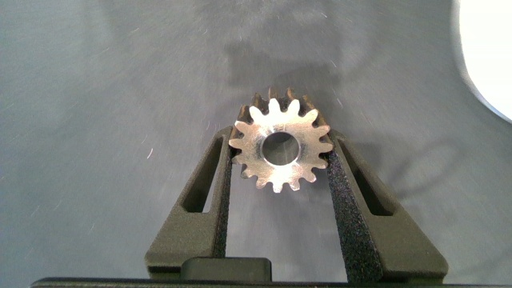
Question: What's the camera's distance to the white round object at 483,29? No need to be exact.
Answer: about 128 mm

